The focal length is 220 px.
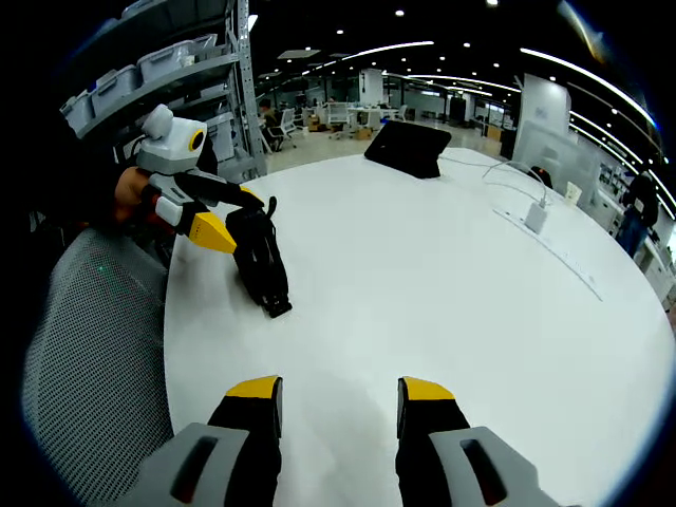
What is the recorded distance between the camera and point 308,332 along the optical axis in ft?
0.654

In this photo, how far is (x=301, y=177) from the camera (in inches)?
18.62

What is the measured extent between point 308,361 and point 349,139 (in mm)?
4049

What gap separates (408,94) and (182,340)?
238.96 inches

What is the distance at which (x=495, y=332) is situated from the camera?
181mm

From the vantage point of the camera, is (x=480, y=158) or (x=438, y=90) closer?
(x=480, y=158)

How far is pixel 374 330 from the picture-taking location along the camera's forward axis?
198 millimetres

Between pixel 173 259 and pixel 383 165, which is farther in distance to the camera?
pixel 383 165

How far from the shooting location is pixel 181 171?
18.9 cm

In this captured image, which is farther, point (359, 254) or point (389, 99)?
point (389, 99)

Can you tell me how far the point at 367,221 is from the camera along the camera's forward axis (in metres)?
0.325

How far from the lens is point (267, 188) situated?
1.493ft

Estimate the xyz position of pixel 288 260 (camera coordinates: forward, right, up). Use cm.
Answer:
(27.2, -6.3, 1.0)

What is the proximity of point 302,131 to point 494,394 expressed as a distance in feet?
15.996

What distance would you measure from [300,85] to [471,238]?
611.4 centimetres

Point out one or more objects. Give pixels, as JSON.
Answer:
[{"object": "mesh chair", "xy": [95, 350]}]

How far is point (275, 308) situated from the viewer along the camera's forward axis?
8.38 inches

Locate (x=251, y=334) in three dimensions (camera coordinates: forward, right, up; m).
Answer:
(0.199, -0.085, -0.064)
